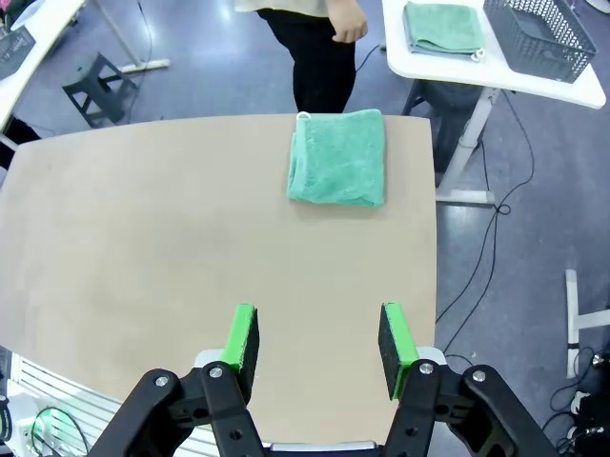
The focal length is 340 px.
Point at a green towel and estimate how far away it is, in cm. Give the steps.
Pixel: (337, 149)
Opposite edges: (290, 156), (383, 158)
Apparent size = √((383 − 290)² + (158 − 156)²) = 93 px
Actual size ≈ 16.6 cm
Distance from the camera = focal length × actual size / apparent size = 340 × 16.6 / 93 = 60.7 cm
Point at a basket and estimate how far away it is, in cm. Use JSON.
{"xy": [547, 54], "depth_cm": 55.8}
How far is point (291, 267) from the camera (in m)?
0.567
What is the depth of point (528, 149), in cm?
148.3
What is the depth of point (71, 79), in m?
1.595
